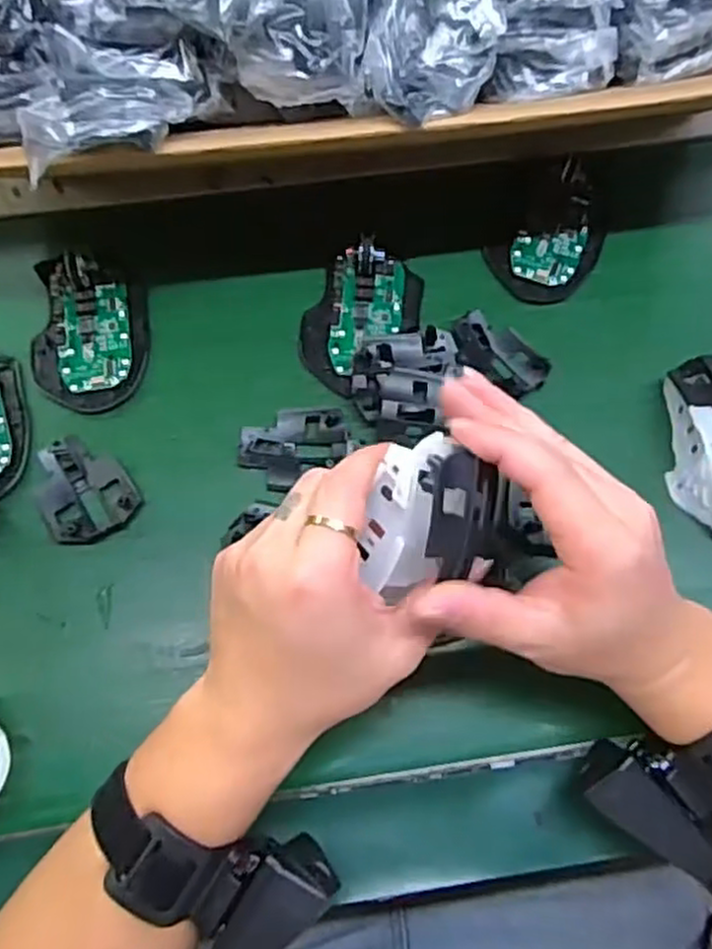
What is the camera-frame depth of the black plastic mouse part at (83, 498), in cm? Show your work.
Edges: (74, 437), (74, 545)
Actual size across the line of sight ≈ 6.4 cm
Size in the image = 545 − 437 = 108 px
Focal length ≈ 730 px
Depth = focal length × actual size ÷ size in the image = 730 × 6.4 ÷ 108 = 43.3 cm
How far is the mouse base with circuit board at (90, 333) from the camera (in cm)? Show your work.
Edges: (87, 255), (87, 415)
Actual size across the line of sight ≈ 10.2 cm
Size in the image = 415 − 255 = 160 px
Depth = focal length × actual size ÷ size in the image = 730 × 10.2 ÷ 160 = 46.5 cm
